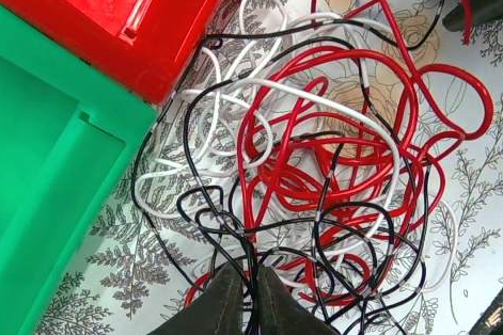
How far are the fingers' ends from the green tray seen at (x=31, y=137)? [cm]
10.9cm
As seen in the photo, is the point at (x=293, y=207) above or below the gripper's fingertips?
above
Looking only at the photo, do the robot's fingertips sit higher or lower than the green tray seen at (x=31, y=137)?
lower
